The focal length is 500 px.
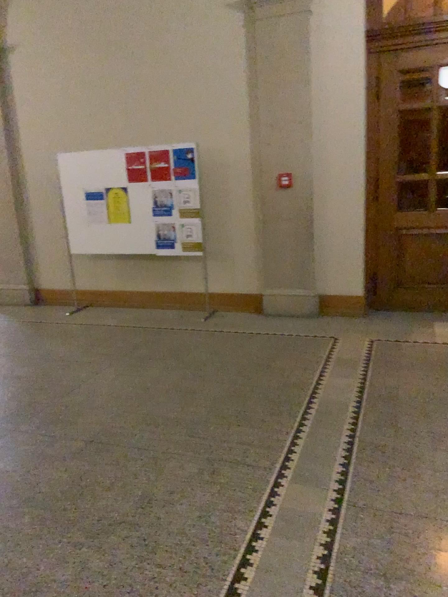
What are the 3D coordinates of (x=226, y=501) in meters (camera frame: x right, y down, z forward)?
(0.02, 1.02, 2.43)

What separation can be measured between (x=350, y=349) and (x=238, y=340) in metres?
1.06

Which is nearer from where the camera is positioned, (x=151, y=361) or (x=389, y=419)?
(x=389, y=419)

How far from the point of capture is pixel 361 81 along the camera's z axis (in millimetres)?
4922

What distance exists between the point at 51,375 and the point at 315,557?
284 cm

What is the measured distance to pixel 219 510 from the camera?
237 cm

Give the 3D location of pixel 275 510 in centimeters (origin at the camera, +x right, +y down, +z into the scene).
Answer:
(25, 103, 234)

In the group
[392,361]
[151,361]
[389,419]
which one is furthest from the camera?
[151,361]

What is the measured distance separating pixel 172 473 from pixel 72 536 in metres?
0.62

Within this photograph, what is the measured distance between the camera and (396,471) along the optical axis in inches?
102

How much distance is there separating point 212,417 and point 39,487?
1139 mm

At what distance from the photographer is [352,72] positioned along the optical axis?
16.2 feet

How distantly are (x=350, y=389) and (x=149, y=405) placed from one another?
145cm

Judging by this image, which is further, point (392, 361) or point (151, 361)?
point (151, 361)

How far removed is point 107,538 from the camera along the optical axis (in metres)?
2.24

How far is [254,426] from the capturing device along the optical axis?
3150 millimetres

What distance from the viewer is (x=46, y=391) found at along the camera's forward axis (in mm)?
3873

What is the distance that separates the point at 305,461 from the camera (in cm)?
274

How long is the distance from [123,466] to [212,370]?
4.68 feet

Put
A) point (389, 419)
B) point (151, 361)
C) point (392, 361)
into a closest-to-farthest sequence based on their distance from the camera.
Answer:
point (389, 419)
point (392, 361)
point (151, 361)

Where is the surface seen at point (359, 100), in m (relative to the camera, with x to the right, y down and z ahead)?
(1.35, -1.90, 4.92)

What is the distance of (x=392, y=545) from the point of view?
6.86 ft
